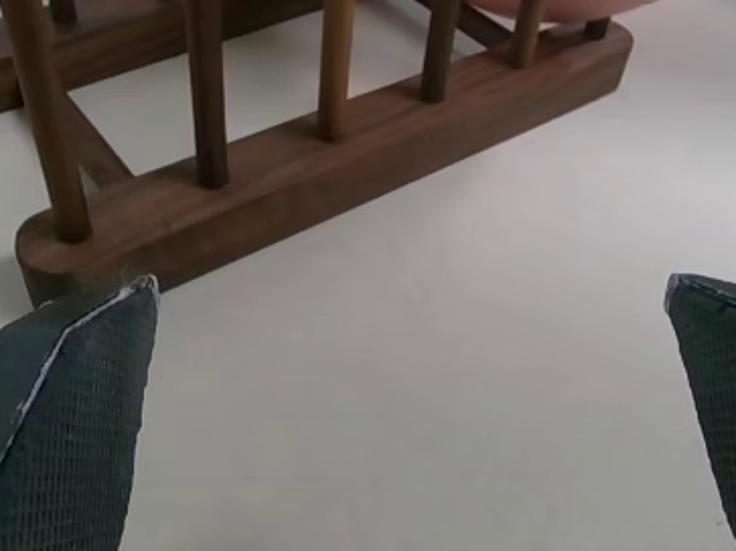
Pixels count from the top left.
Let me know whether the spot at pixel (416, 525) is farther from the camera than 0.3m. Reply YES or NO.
NO
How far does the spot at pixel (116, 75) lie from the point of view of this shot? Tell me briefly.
Looks like 0.269m.
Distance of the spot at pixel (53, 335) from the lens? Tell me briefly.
About 0.075m.
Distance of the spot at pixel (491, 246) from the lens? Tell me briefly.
Estimated at 0.233m.
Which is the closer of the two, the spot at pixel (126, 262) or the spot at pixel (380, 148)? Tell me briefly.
Closer: the spot at pixel (126, 262)
